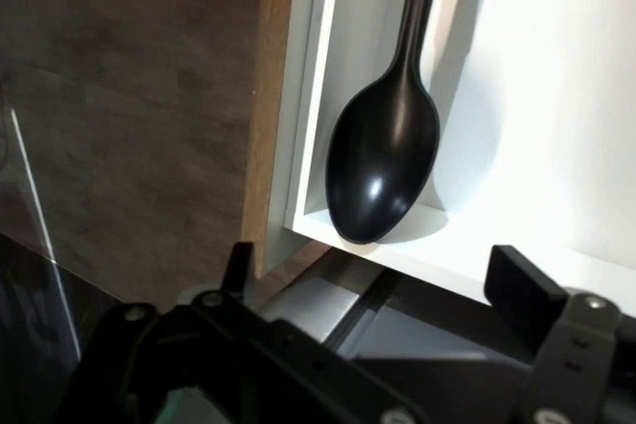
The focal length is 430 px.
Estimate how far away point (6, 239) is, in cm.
227.4
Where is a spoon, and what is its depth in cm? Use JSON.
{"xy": [382, 153], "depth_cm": 24.6}
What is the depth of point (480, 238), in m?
0.297
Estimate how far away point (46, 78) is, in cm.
165.3
